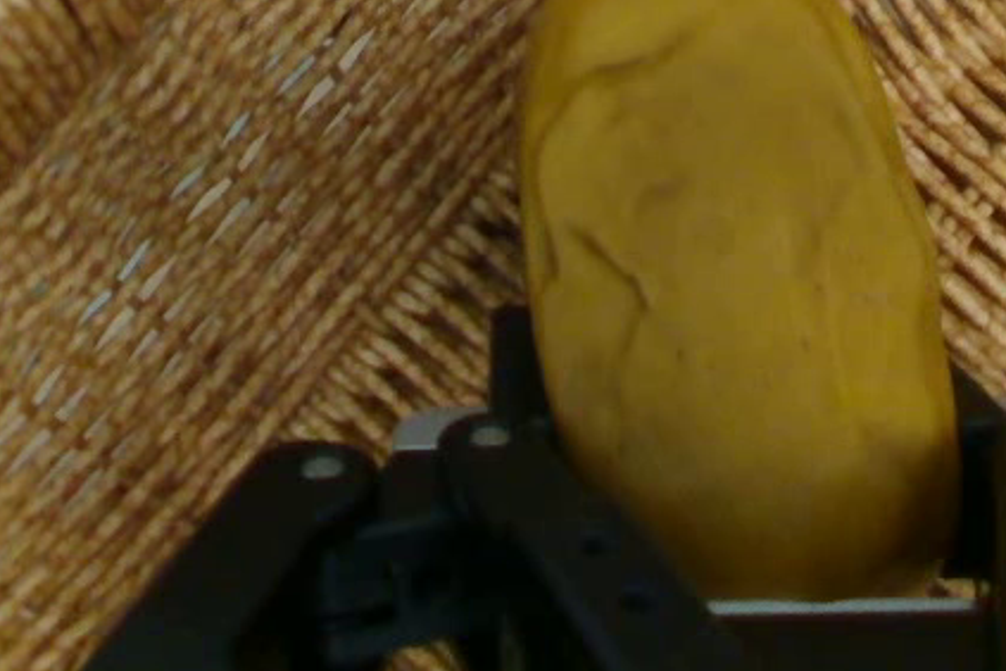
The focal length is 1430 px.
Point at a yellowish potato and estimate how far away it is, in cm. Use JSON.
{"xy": [733, 358], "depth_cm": 15.3}
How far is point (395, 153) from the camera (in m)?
0.22
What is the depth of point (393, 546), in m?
0.14
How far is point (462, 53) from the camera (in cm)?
22.2
